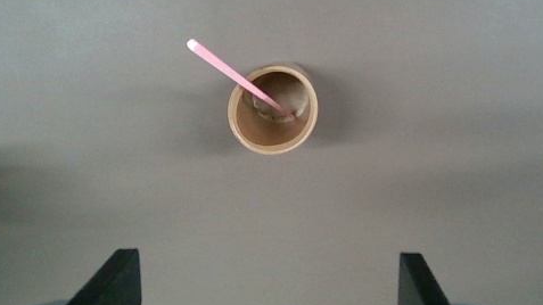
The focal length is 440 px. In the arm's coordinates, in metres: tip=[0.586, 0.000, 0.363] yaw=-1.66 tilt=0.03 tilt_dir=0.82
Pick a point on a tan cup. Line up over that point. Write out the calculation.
Tan cup: pixel (268, 132)
Going straight down, the gripper lands at: (293, 139)
Gap right in the picture ~ -0.029 m
Gap up in the picture ~ -0.004 m
Picture right, in the arm's axes = (cos(yaw), sin(yaw)) = (cos(-1.66), sin(-1.66)) = (-0.089, -0.996)
Picture up, in the arm's axes = (-sin(yaw), cos(yaw)) = (0.996, -0.089)
Move = gap right * picture right + gap up * picture up = -0.029 * (-0.089, -0.996) + (-0.004) * (0.996, -0.089) = (-0.001, 0.029) m
Target = tip + move = (0.586, 0.000) + (-0.001, 0.029) = (0.585, 0.029) m
Length of the move = sqrt((-0.001)**2 + 0.029**2) = 0.029 m
Already lined up (within 0.02 m)? 0.029 >= 0.02, so no
